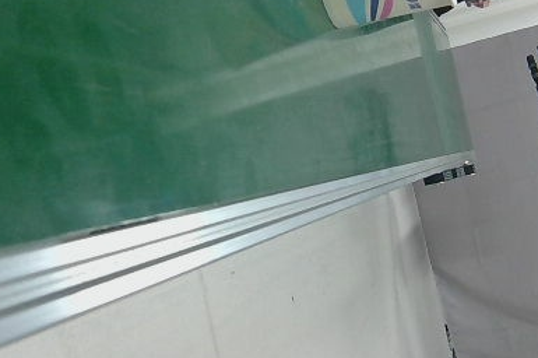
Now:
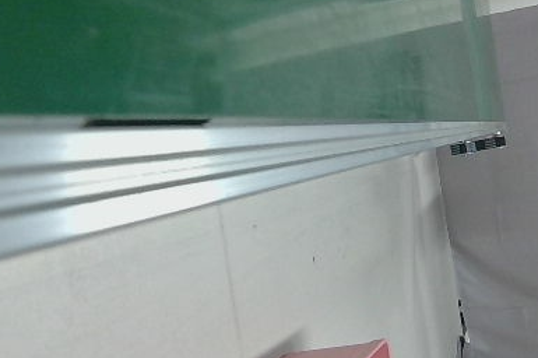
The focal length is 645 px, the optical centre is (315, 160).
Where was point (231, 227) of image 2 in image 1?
[210, 276]
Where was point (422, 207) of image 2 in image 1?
[401, 238]
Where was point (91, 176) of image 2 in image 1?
[73, 274]
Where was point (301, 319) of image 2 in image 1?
[283, 357]
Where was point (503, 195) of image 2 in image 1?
[480, 219]
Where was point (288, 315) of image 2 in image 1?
[270, 354]
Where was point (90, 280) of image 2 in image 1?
[79, 337]
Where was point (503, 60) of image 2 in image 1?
[469, 90]
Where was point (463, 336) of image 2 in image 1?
out of view
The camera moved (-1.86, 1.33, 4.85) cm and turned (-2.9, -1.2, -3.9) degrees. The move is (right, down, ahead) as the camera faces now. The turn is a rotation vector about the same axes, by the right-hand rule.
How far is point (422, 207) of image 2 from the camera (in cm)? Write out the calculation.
Same point in image 1: (401, 238)
Lens distortion: small
With the camera's turn undone = (401, 238) rotated by (2.9, 1.2, 3.9) degrees = (410, 211)
Shift in x = 410 − 422 = -12 px
Pixels from centre = 410 − 315 = 95 px
Depth = (focal length × move right − pixels from centre × move ahead) / shift = (645 × (-1.86) − 95 × 4.85) / (-12) = (-1199.7 − 460.75) / (-12) = -1660.45 / (-12) = 138.4 cm
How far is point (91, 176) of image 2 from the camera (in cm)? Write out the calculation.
Same point in image 1: (73, 274)
Lens distortion: small
With the camera's turn undone = (73, 274) rotated by (2.9, 1.2, 3.9) degrees = (84, 224)
Shift in y = 224 − 176 = 48 px
Pixels from centre = 224 − 160 = 64 px
Depth = (focal length × move down − pixels from centre × move ahead) / shift = (645 × 1.33 − 64 × 4.85) / 48 = (857.85 − 310.4) / 48 = 547.45 / 48 = 11.4 cm
